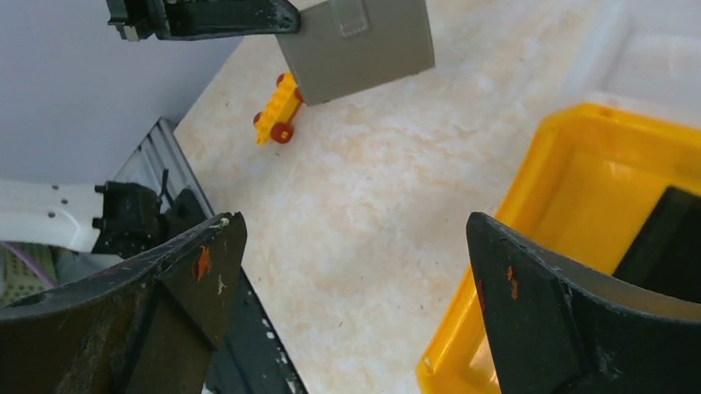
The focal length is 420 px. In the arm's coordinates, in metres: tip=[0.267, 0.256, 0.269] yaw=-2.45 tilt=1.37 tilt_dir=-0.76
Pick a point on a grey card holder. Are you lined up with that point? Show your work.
Grey card holder: pixel (360, 45)
Where the gripper would land if lowered straight down: (509, 309)
Gap right in the picture ≈ -0.034 m
Gap up in the picture ≈ 0.153 m
Picture right, in the arm's axes = (cos(yaw), sin(yaw)) = (cos(-2.45), sin(-2.45)) = (-0.770, -0.638)
Picture up, in the arm's axes = (-sin(yaw), cos(yaw)) = (0.638, -0.770)
Move = gap right · picture right + gap up · picture up = -0.034 · (-0.770, -0.638) + 0.153 · (0.638, -0.770) = (0.124, -0.096) m
Goal = tip + move = (0.267, 0.256) + (0.124, -0.096) = (0.391, 0.160) m
Distance to move = √(0.124² + (-0.096)²) = 0.157 m
Lined up (within 0.02 m)? 0.157 ≥ 0.02, so no
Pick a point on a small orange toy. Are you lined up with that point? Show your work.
Small orange toy: pixel (273, 120)
Where the gripper would land if lowered straight down: (509, 309)
Gap right in the picture ≈ -0.262 m
Gap up in the picture ≈ 0.256 m
Picture right, in the arm's axes = (cos(yaw), sin(yaw)) = (cos(-2.45), sin(-2.45)) = (-0.770, -0.638)
Picture up, in the arm's axes = (-sin(yaw), cos(yaw)) = (0.638, -0.770)
Move = gap right · picture right + gap up · picture up = -0.262 · (-0.770, -0.638) + 0.256 · (0.638, -0.770) = (0.365, -0.030) m
Goal = tip + move = (0.267, 0.256) + (0.365, -0.030) = (0.632, 0.226) m
Distance to move = √(0.365² + (-0.030)²) = 0.366 m
Lined up (within 0.02 m)? 0.366 ≥ 0.02, so no
